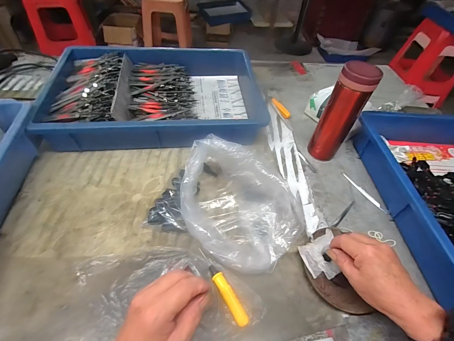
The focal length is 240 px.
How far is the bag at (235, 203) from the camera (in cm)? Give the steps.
Opposite edges: (239, 144), (240, 272)
Actual size ~ 19.2 cm
Size in the image = sqrt((240 - 239)**2 + (272 - 144)**2) = 128 px
Distance from the camera = focal length * actual size / size in the image = 240 * 19.2 / 128 = 36.0 cm
